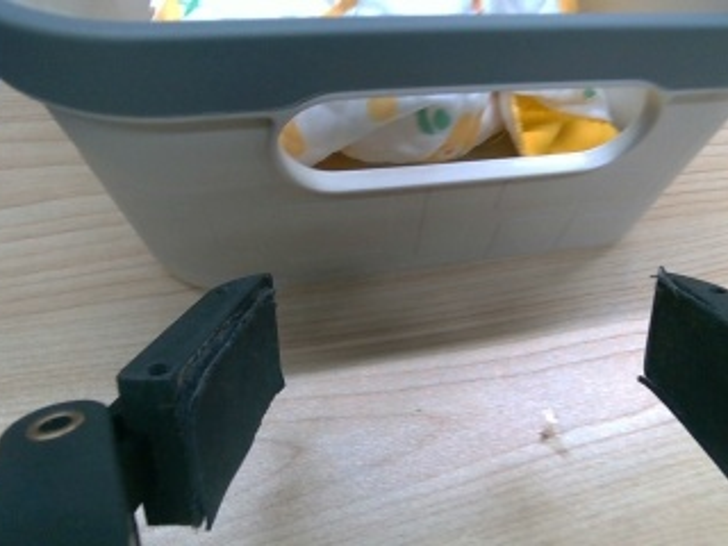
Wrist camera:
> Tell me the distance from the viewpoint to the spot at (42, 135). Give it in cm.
The depth is 19.8 cm.
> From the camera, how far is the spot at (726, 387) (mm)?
It's 73 mm away.
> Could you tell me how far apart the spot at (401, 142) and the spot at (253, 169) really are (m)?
I get 0.049 m.
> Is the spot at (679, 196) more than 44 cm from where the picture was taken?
No
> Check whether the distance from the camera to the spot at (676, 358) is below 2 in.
No
